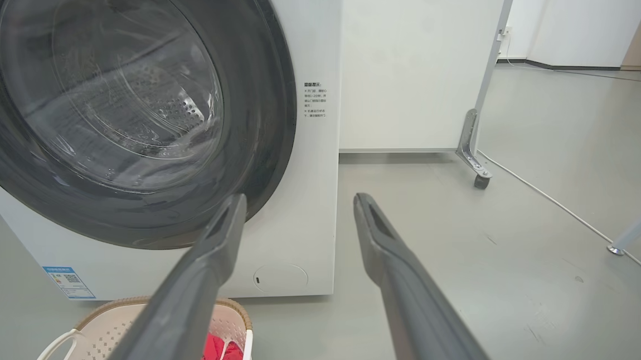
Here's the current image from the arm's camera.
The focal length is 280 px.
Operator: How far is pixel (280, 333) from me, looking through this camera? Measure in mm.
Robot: 549 mm
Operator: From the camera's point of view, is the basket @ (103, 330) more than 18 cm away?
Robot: yes
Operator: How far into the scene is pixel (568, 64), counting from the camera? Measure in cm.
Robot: 278.3 cm
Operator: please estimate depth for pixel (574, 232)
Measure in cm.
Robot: 79.5 cm
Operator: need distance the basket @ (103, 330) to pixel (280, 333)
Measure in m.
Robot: 0.317 m
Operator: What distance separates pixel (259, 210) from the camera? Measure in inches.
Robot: 17.3 in
